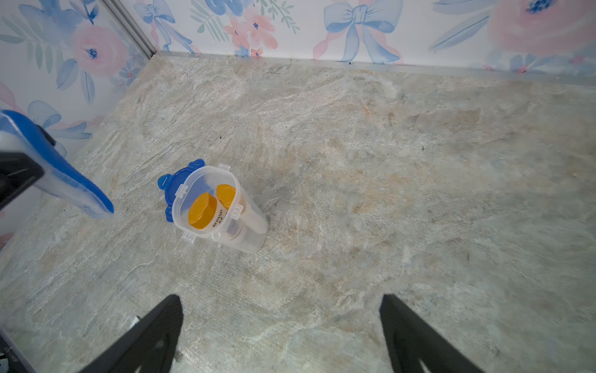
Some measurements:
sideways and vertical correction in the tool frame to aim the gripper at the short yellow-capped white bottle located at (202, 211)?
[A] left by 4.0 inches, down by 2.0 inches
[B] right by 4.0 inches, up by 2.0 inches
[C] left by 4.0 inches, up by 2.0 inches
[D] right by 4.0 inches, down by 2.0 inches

A

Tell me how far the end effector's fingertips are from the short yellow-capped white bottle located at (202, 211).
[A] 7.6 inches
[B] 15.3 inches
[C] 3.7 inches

A

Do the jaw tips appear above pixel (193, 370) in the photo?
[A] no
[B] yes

B

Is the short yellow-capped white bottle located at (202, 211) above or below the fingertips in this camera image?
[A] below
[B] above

B

